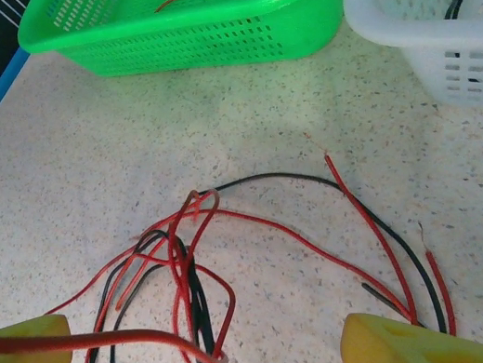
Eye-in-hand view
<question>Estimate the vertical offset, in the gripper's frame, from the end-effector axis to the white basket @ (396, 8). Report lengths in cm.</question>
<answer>Up 7.8 centimetres.</answer>
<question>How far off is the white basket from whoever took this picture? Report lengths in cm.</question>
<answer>20.0 centimetres.</answer>
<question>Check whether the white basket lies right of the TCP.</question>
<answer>Yes.</answer>
